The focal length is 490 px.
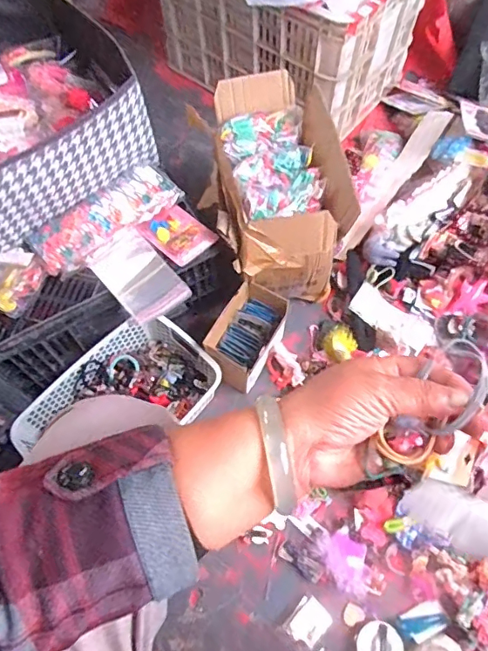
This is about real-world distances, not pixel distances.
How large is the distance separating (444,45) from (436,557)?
1.098m

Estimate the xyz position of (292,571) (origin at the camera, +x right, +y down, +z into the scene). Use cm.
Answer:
(7.3, 37.0, 74.2)

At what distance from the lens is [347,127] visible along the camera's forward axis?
1.114 m

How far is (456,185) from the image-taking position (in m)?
0.937

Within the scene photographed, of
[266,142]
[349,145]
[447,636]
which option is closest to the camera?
[447,636]

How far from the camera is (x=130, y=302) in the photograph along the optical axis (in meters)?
0.738

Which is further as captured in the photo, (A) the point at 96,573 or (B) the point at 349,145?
(B) the point at 349,145

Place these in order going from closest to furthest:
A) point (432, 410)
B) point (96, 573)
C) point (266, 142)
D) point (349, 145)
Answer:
point (96, 573), point (432, 410), point (266, 142), point (349, 145)

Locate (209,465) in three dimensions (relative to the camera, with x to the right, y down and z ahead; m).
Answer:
(-0.020, 0.081, 0.284)

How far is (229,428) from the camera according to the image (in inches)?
11.73

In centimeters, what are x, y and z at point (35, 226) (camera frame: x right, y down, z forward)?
(-31.6, -15.0, 74.7)

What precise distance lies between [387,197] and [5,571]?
0.922 m

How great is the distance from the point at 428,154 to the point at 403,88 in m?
0.264

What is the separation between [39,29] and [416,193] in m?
0.720

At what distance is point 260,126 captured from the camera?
0.851m

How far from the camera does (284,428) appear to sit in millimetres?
296

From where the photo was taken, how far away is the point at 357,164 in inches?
41.62

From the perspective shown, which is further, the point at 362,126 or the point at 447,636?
the point at 362,126

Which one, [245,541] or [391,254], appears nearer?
[245,541]

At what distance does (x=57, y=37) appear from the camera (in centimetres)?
82.8

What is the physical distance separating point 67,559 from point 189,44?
3.913 ft

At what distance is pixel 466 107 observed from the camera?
1.000 meters

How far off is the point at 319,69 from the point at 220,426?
2.840 ft
